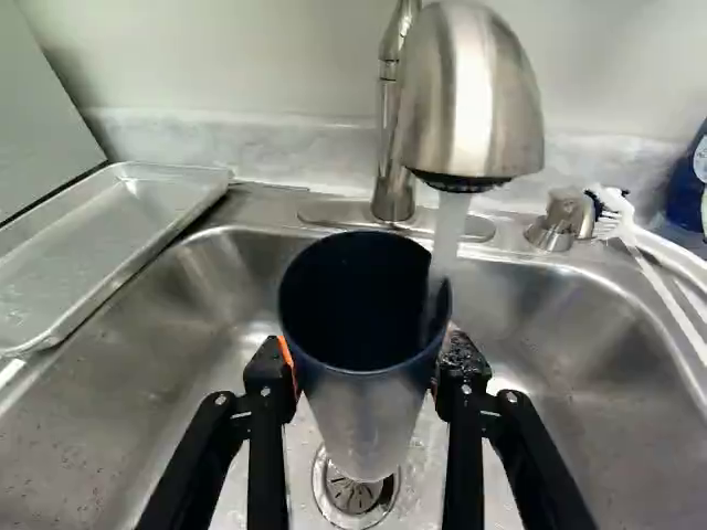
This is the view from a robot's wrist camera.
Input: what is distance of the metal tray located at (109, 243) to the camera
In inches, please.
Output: 12.9 in.
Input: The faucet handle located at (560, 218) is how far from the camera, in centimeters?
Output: 29.2 cm.
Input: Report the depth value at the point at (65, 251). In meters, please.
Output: 0.319 m.
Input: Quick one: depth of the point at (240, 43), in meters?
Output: 0.337 m.
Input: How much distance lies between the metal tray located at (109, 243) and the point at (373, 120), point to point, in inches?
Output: 14.9 in.
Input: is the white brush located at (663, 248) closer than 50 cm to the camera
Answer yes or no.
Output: Yes.
